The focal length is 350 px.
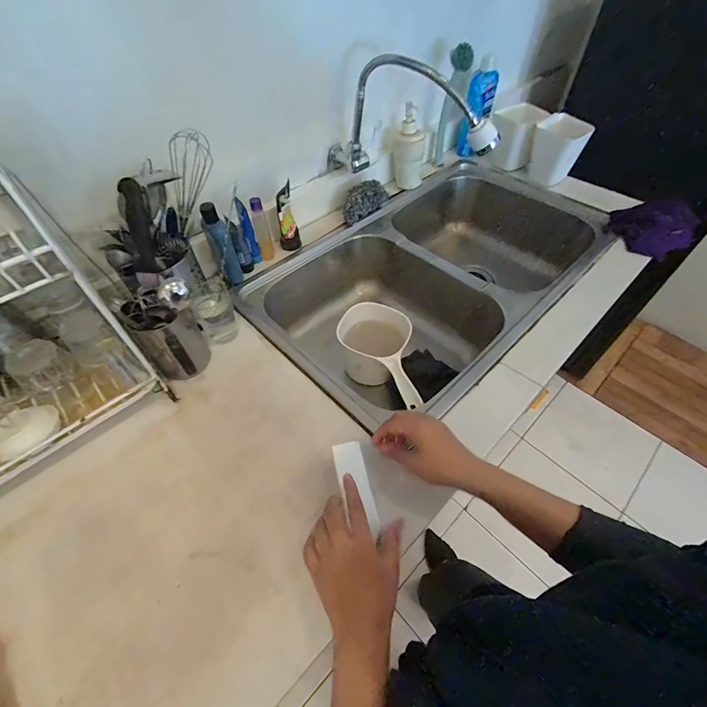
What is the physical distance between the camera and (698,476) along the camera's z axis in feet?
4.359

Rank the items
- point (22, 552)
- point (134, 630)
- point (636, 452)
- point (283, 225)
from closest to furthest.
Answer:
point (134, 630) < point (22, 552) < point (283, 225) < point (636, 452)

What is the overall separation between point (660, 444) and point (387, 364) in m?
1.392

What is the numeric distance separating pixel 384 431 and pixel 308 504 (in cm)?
13.5

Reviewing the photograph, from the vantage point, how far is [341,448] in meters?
0.456

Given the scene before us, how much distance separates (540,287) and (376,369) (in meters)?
0.588

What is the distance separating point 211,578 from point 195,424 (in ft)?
0.677

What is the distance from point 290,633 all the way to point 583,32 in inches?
58.73

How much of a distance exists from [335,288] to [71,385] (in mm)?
550

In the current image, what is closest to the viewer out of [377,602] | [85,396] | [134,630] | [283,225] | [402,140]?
[377,602]

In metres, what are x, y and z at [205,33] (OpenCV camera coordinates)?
(-0.307, -0.661, 0.728)

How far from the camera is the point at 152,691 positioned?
0.356m

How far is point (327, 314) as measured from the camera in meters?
0.872

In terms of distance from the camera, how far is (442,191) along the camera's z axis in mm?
979

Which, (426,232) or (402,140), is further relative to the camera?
(426,232)

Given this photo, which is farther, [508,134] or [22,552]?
[508,134]

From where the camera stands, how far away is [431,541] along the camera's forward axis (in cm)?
117.8

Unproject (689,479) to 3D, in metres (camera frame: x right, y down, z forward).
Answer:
(1.282, 0.480, 1.344)

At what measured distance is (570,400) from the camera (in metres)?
1.519

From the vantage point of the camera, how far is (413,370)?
77.7 centimetres

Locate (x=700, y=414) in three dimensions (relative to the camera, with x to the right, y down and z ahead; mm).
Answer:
(1476, 260, 1498)

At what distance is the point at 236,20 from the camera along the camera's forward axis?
713mm

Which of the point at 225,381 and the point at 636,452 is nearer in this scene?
the point at 225,381
